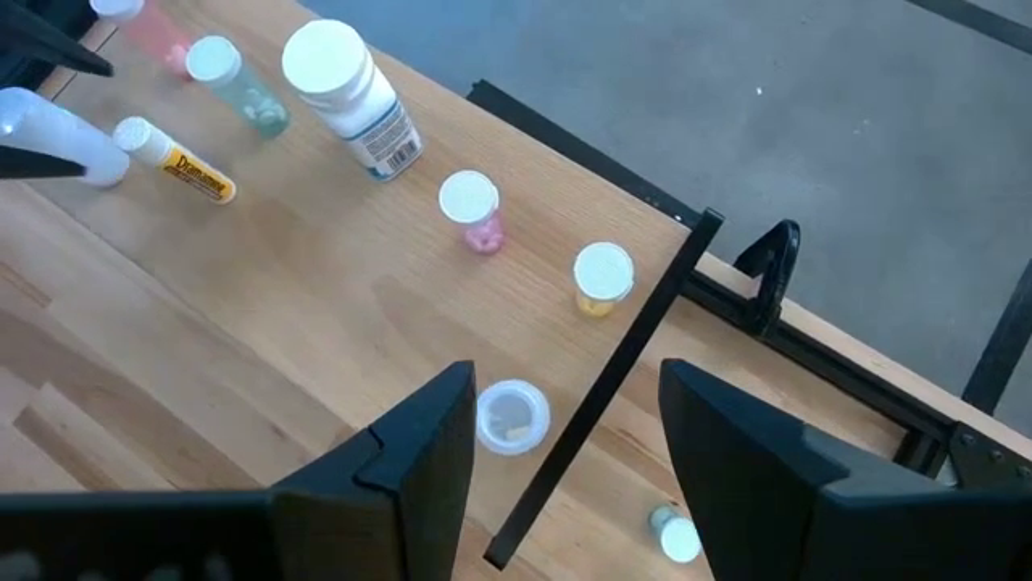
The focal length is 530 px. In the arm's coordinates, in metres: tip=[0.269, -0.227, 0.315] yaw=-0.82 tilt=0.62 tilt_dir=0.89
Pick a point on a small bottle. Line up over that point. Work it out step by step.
Small bottle: at (339, 81)
Where the gripper would land: (580, 408)
Offset right in the image ≈ -0.105 m
Offset up in the image ≈ 0.144 m
Image right, in the arm's axes = (cos(yaw), sin(yaw)) = (cos(-0.82), sin(-0.82)) = (0.682, -0.731)
Image up, in the arm's axes = (-sin(yaw), cos(yaw)) = (0.731, 0.682)
Move = offset right × image right + offset up × image up = -0.105 × (0.682, -0.731) + 0.144 × (0.731, 0.682) = (0.034, 0.175) m
New position = tip + move = (0.269, -0.227) + (0.034, 0.175) = (0.303, -0.052) m
Length of the move = √(0.034² + 0.175²) = 0.178 m
Lined up before the move (within 0.02 m)? 0.178 ≥ 0.02, so no
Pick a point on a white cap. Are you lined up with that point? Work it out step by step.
White cap: at (603, 267)
Where the gripper would land: (580, 408)
Offset right in the image ≈ 0.013 m
Offset up in the image ≈ 0.061 m
Image right, in the arm's axes = (cos(yaw), sin(yaw)) = (cos(-0.82), sin(-0.82)) = (0.682, -0.731)
Image up, in the arm's axes = (-sin(yaw), cos(yaw)) = (0.731, 0.682)
Move = offset right × image right + offset up × image up = 0.013 × (0.682, -0.731) + 0.061 × (0.731, 0.682) = (0.053, 0.032) m
New position = tip + move = (0.269, -0.227) + (0.053, 0.032) = (0.322, -0.195) m
Length of the move = √(0.053² + 0.032²) = 0.062 m
Lined up (within 0.02 m)? 0.062 ≥ 0.02, so no
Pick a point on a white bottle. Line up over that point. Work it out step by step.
White bottle: at (41, 129)
Where the gripper would land: (580, 408)
Offset right in the image ≈ -0.282 m
Offset up in the image ≈ 0.144 m
Image right, in the arm's axes = (cos(yaw), sin(yaw)) = (cos(-0.82), sin(-0.82)) = (0.682, -0.731)
Image up, in the arm's axes = (-sin(yaw), cos(yaw)) = (0.731, 0.682)
Move = offset right × image right + offset up × image up = -0.282 × (0.682, -0.731) + 0.144 × (0.731, 0.682) = (-0.087, 0.304) m
New position = tip + move = (0.269, -0.227) + (-0.087, 0.304) = (0.182, 0.077) m
Length of the move = √((-0.087)² + 0.304²) = 0.316 m
Lined up before the move (within 0.02 m)? 0.316 ≥ 0.02, so no
